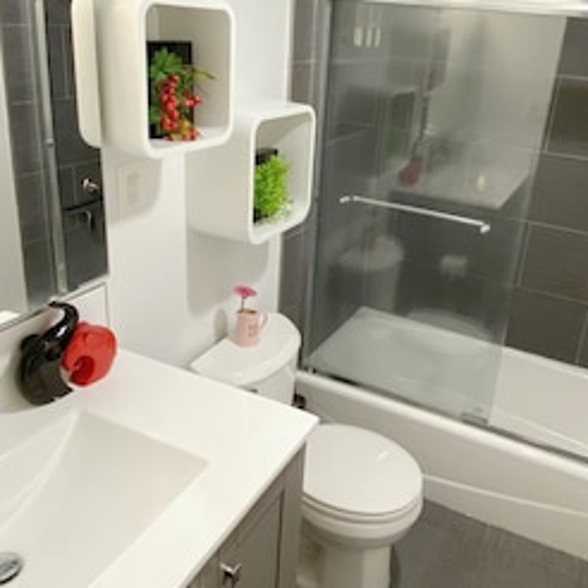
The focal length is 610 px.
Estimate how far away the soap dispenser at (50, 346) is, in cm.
121.4
